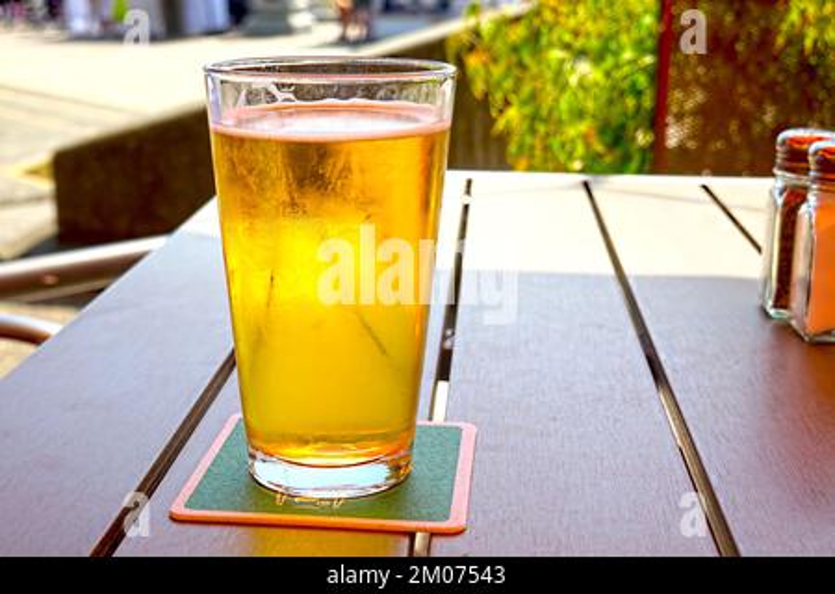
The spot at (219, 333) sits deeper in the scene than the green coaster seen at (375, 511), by 206 millimeters.
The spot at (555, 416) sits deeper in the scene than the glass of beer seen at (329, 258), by 105 millimeters.
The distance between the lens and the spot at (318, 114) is 607 millimeters.
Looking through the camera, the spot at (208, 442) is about 685 millimeters away.
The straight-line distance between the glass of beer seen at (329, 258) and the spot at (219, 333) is 232 millimeters.
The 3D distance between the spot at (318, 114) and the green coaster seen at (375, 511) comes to 136 millimeters.
